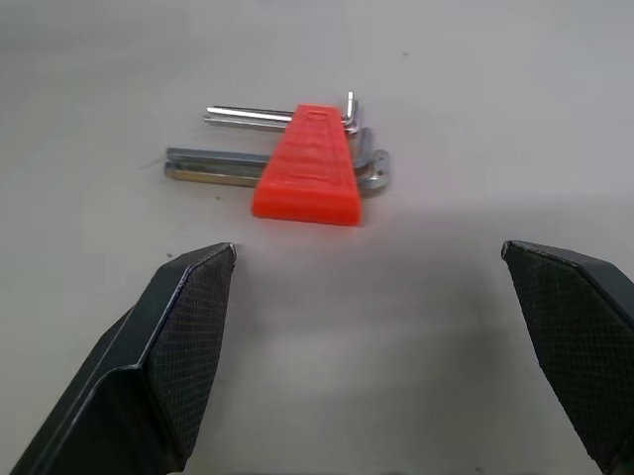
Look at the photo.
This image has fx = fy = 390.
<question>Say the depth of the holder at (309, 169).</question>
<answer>11.0 cm</answer>
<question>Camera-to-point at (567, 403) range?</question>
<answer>7.2 cm</answer>
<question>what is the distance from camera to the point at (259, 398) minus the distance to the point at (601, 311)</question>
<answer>2.1 cm</answer>
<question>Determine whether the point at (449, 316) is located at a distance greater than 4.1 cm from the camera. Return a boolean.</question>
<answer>true</answer>
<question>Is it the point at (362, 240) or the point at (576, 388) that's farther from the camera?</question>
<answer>the point at (362, 240)</answer>
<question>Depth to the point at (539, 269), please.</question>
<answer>8.3 cm</answer>
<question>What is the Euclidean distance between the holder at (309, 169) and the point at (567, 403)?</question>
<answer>7.9 cm</answer>
